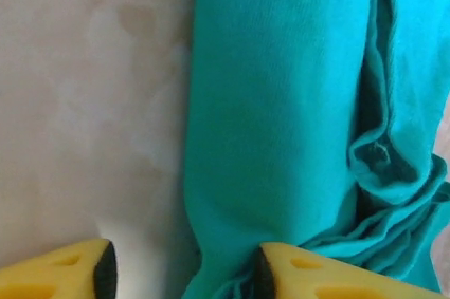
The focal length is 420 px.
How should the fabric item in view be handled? It should be grasped gently by a fold or edge and lifted slowly so that it does not snag or bunch up.
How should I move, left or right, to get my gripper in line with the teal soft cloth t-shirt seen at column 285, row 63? Right.
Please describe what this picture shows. The picture shows a teal piece of cloth, partly smooth and partly crumpled, lying on a pale mottled surface, with two yellow gripper fingers with dark tips at the bottom of the view.
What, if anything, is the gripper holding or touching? The right finger appears to be against or just over the teal cloth, but the gripper is open and nothing is held between its fingers.
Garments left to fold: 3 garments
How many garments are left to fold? There are 3 garments left to fold.
